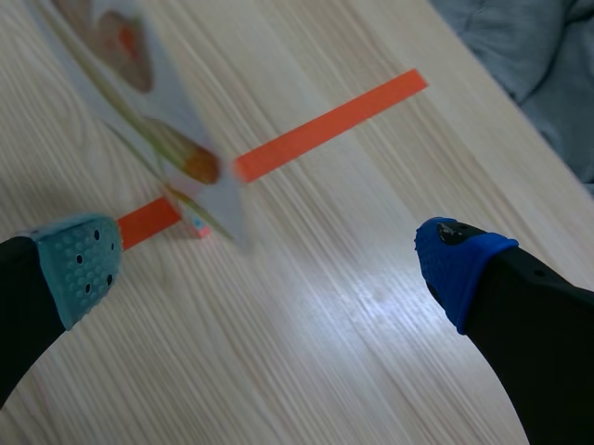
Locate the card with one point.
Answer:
[140,103]

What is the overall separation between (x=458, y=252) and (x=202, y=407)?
0.184 meters

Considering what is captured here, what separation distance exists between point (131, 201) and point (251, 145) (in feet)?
0.294

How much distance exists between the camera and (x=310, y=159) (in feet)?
0.880

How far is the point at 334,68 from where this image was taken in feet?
0.970

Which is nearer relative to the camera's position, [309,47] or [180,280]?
[180,280]

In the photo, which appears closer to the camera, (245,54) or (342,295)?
(342,295)

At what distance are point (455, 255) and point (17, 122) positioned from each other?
278 millimetres

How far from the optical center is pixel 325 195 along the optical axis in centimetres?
26.2

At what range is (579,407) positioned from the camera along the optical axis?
6.1 centimetres

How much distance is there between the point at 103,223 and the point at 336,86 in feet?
0.762

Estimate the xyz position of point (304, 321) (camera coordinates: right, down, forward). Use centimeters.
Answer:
(0.1, 6.5, 23.5)

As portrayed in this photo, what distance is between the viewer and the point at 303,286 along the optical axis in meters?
0.241

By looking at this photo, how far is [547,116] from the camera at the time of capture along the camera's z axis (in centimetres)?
43.0

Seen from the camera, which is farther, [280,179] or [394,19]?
[394,19]

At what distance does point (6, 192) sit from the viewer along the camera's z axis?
222 mm

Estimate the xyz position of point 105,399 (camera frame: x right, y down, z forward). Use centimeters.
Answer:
(-11.1, 10.1, 20.2)

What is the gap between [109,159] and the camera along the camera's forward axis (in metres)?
0.240
